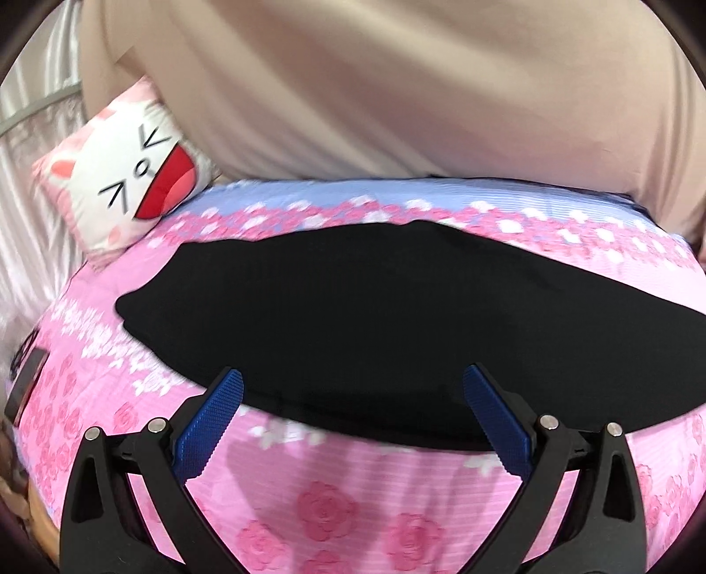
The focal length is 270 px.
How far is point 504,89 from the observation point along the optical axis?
24.4 centimetres

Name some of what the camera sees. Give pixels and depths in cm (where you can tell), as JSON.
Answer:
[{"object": "beige curtain", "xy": [375, 88], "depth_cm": 30.3}, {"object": "cat-face pillow", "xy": [128, 177]}, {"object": "pink rose-print bed sheet", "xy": [327, 504], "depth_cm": 12.5}, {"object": "black pants", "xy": [375, 318], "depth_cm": 21.6}]

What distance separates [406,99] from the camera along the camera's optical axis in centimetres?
30.5

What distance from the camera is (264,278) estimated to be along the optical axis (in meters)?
0.260

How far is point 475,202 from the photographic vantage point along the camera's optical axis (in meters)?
0.391

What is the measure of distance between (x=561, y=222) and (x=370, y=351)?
0.380 metres

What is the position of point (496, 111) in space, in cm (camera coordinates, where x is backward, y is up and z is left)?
(-27.7, 25.2, -20.3)

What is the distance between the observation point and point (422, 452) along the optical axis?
146 millimetres

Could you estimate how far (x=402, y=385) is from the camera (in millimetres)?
176

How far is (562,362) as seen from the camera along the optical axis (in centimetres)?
16.5

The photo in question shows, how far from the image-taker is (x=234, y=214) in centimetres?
45.3

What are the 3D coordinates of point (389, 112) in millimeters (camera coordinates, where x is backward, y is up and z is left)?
(-336, 264, -56)

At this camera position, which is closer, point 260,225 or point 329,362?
point 329,362

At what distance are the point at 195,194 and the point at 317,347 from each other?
561mm

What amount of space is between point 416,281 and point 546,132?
33.1cm

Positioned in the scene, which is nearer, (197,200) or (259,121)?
(259,121)

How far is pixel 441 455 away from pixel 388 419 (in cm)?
4.4

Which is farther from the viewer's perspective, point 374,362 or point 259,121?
point 259,121
